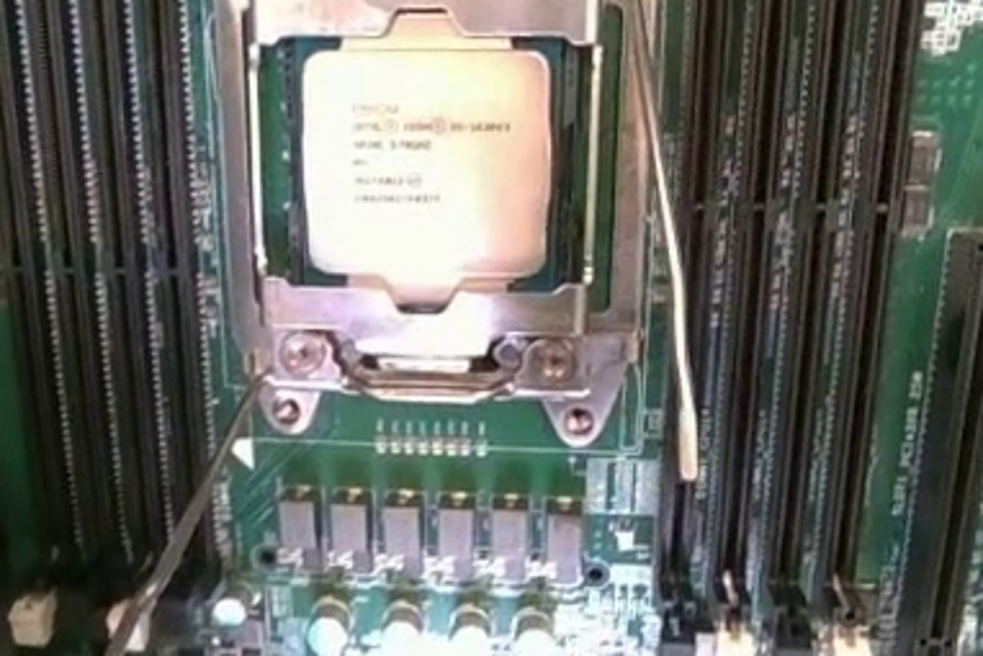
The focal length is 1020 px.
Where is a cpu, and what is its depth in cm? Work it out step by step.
Location: (425, 163)
Edges: (425, 47), (425, 302)
Apparent span = 302 - 47 = 255 px
Physical span ≈ 4.3 cm
Distance from the camera = focal length × physical span / apparent span = 1020 × 4.3 / 255 = 17.2 cm
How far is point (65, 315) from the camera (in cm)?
19.3
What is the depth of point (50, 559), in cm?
20.7
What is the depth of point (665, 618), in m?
0.187
